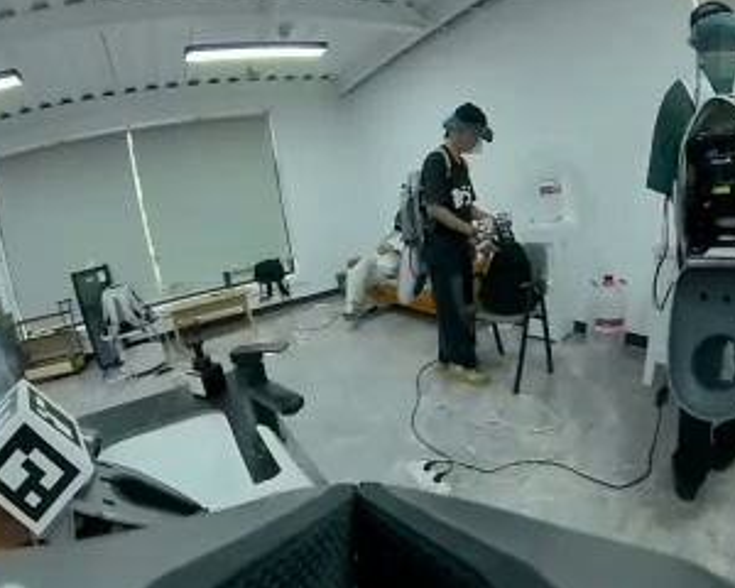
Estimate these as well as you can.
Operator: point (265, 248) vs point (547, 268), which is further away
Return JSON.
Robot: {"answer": "point (265, 248)"}
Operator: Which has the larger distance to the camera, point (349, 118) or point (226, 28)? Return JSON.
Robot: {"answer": "point (349, 118)"}
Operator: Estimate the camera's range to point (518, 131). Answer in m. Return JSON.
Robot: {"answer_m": 2.83}
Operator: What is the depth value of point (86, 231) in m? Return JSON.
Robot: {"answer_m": 3.79}
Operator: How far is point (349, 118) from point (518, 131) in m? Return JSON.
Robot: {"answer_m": 2.83}
